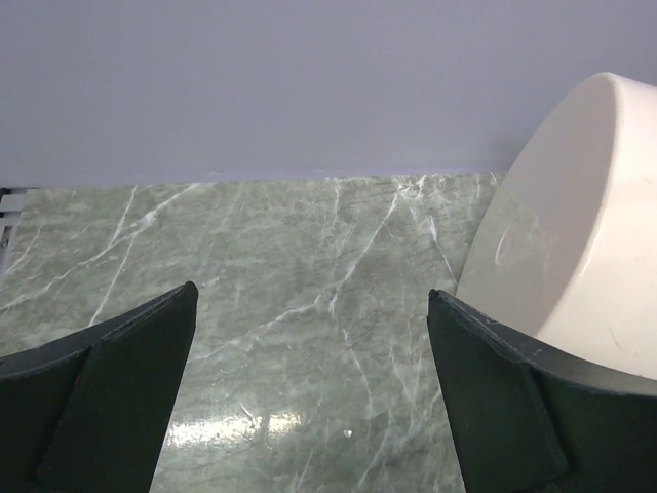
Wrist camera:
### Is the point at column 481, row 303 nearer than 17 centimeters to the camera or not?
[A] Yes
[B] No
B

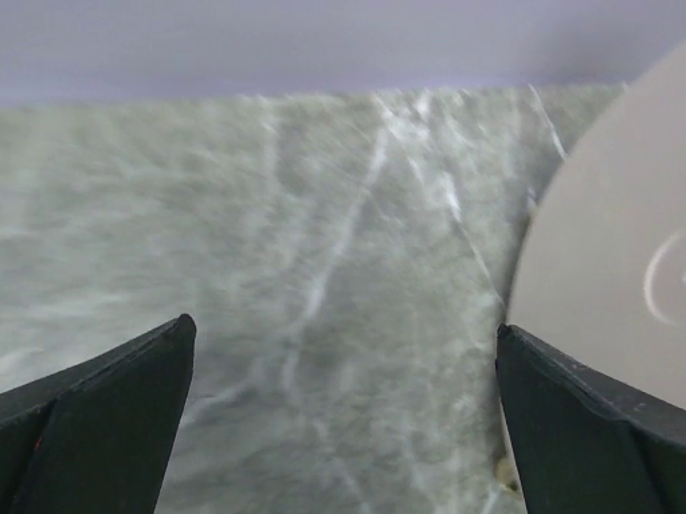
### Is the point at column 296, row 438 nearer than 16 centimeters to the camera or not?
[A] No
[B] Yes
A

